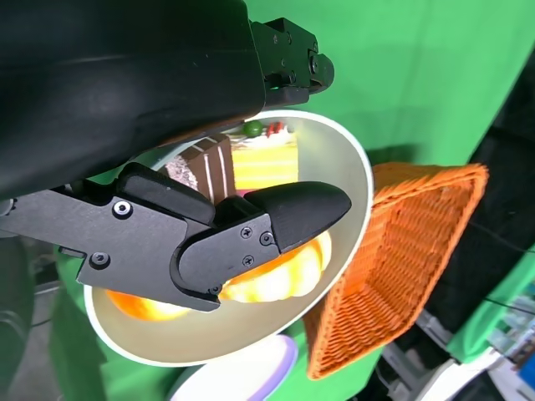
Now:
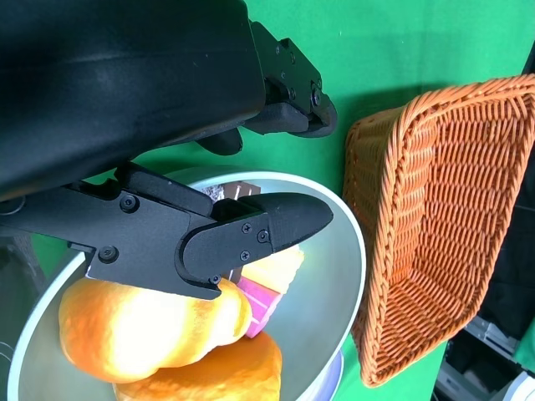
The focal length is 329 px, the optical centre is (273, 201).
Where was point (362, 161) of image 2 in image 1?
hidden
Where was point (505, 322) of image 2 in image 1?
[445, 318]
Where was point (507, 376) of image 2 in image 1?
[441, 357]
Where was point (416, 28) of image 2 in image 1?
[394, 105]
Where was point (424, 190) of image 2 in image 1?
[383, 226]
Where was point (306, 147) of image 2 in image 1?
hidden
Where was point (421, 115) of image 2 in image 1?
[377, 204]
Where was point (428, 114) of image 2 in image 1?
[382, 203]
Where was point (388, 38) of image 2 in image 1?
[368, 113]
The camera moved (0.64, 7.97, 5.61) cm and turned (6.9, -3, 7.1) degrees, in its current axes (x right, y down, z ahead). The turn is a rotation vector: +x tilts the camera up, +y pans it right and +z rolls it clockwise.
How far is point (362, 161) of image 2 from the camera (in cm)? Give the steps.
In image 1: hidden, so can't triangulate
Depth ≈ 27.3 cm
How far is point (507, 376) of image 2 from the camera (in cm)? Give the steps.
In image 1: (441, 357)
Lens distortion: small
With the camera's turn undone = (441, 357) rotated by (-6.9, 3, -7.1) degrees = (498, 389)
Shift in y = 389 - 376 = 13 px
Pixels from centre = 389 - 201 = 188 px
Depth = (focal length * move down - pixels from centre * move ahead) / shift = (329 * 7.97 - 188 * 5.61) / 13 = (2622.13 - 1054.68) / 13 = 1567.45 / 13 = 120.6 cm
